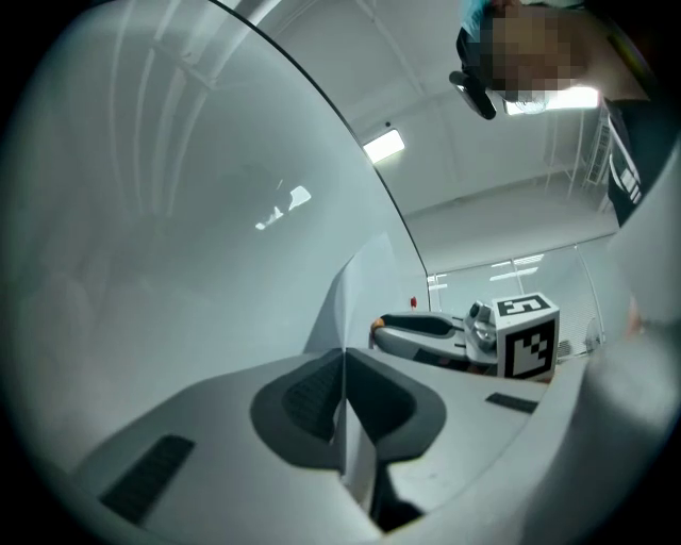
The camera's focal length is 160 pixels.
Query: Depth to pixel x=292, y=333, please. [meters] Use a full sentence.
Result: Along the camera's viewing axis, pixel x=292, y=333 is 0.108 m out.
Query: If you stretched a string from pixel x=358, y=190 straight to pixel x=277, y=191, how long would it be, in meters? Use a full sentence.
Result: The Euclidean distance from pixel x=358, y=190 to pixel x=277, y=191 measures 0.170 m.
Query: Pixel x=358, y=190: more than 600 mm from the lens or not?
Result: No.
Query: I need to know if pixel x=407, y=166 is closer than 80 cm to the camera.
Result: No.
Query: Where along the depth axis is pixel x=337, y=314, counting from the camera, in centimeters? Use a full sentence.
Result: From the viewpoint of this photo, pixel x=337, y=314 is 15.2 cm away.
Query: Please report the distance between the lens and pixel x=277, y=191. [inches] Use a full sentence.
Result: Pixel x=277, y=191 appears at a camera distance of 4.6 in.
